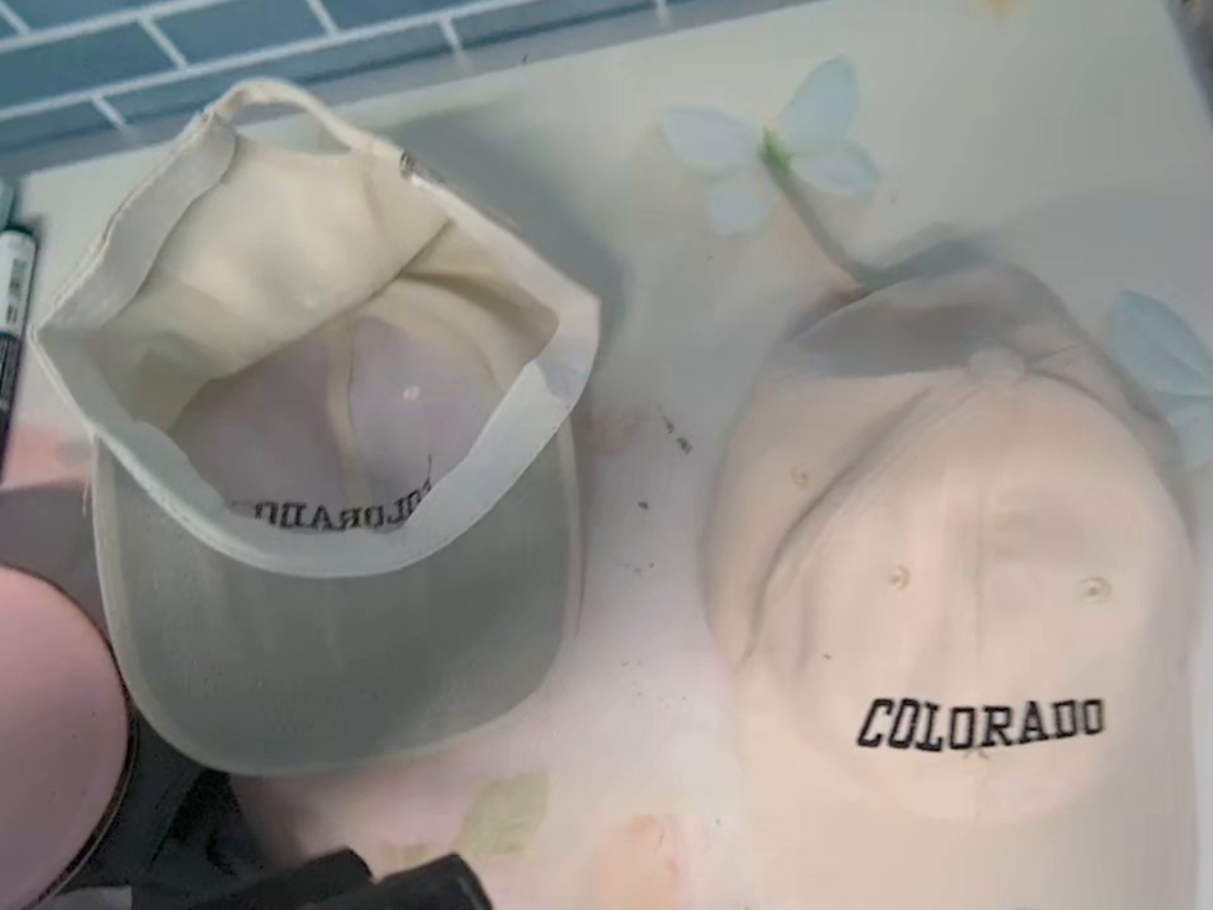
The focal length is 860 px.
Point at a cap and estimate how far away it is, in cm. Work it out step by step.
Location: (959, 599)
Endpoints: (734, 710), (1193, 627)
Span in pixels = √((1193 - 734)² + (710 - 627)²) = 466 px
Real span ≈ 17.2 cm
Distance = focal length × real span / span in pixels = 860 × 17.2 / 466 = 31.7 cm
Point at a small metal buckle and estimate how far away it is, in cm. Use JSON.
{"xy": [412, 168], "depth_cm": 37.6}
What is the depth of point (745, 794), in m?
0.36
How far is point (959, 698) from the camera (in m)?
0.30
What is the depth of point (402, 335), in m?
0.45
